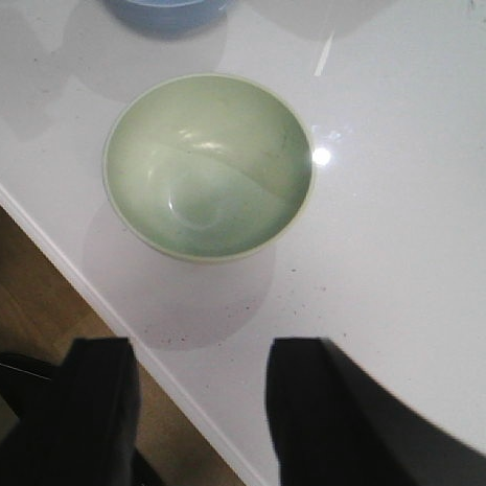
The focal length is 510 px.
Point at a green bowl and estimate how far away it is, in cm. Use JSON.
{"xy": [209, 164], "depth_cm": 37.1}
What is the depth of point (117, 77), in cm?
41.8
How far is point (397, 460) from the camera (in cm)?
7.0
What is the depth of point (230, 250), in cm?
33.0
